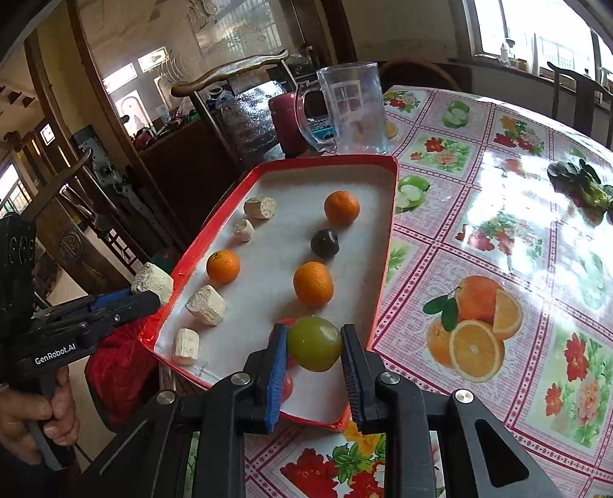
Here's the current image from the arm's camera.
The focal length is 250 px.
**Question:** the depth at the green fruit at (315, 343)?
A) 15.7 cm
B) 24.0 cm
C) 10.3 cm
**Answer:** C)

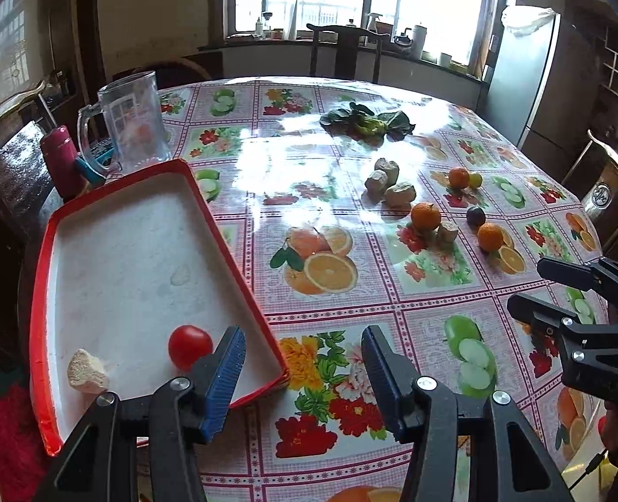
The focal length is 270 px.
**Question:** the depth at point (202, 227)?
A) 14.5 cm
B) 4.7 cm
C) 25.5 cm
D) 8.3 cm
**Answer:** C)

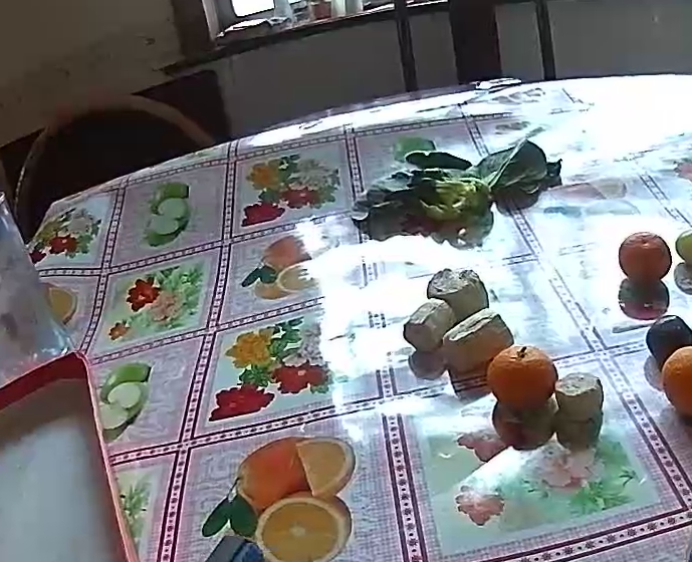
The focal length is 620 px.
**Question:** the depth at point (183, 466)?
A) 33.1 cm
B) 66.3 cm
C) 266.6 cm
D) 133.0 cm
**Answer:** A)

